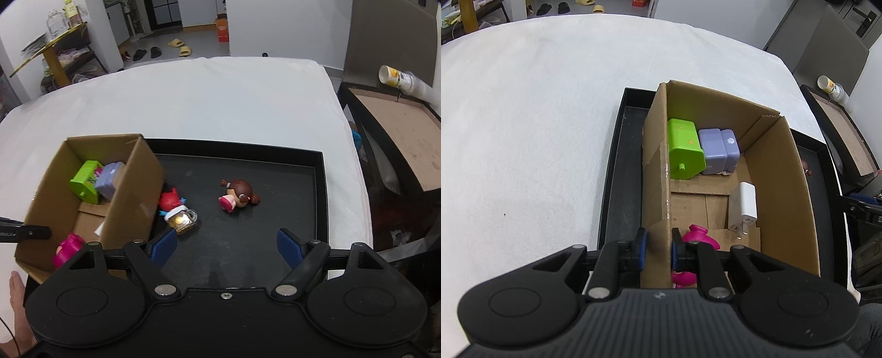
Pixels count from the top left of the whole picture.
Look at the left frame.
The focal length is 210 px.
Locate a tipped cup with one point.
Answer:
(396, 77)

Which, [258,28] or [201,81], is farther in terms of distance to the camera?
[258,28]

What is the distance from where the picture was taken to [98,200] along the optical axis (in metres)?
0.271

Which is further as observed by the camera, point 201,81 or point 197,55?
point 197,55

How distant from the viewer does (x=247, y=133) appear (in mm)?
350

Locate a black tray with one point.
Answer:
[275, 171]

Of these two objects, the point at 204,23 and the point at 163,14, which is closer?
the point at 204,23

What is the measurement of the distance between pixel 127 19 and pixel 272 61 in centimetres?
313.8

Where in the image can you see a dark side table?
[399,124]

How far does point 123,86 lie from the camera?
1.720 feet

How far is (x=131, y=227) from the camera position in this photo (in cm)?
20.1

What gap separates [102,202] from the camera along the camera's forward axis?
27.8 cm

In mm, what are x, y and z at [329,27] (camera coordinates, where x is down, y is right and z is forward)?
(-1096, 727, 1003)

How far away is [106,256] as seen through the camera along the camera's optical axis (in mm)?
79

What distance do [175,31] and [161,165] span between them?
9.519ft

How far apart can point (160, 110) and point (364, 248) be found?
446mm

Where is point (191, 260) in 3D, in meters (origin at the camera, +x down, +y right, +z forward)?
(0.096, -0.044, 0.238)

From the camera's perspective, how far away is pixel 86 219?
10.56 inches

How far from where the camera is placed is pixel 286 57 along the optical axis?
1310 millimetres

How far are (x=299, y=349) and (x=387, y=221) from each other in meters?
0.592

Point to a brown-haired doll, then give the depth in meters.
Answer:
(238,194), 0.250 meters
